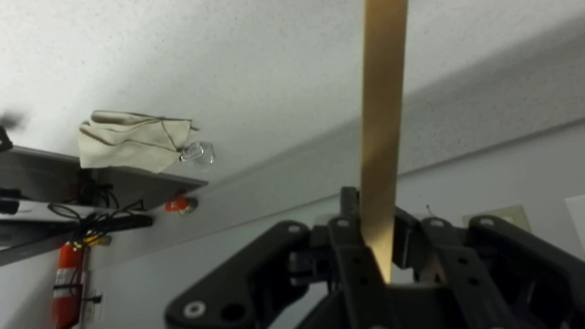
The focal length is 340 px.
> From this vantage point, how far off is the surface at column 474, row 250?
The depth is 0.109 meters.
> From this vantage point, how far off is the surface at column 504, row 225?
The depth is 0.121 meters.
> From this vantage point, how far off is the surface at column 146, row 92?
The depth is 0.416 meters.
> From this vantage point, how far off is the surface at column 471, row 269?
The depth is 0.093 meters.
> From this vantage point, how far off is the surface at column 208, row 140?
The depth is 0.557 meters.
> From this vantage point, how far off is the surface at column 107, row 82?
The depth is 0.392 meters.
